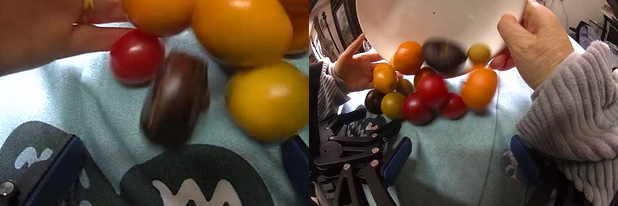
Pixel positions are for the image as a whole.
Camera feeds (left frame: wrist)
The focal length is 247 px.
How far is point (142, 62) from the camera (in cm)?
11.6
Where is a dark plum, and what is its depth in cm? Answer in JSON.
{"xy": [176, 100], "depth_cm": 9.2}
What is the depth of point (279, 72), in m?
0.097
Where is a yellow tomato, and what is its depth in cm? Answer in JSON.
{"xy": [270, 100], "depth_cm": 9.3}
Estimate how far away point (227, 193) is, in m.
0.099
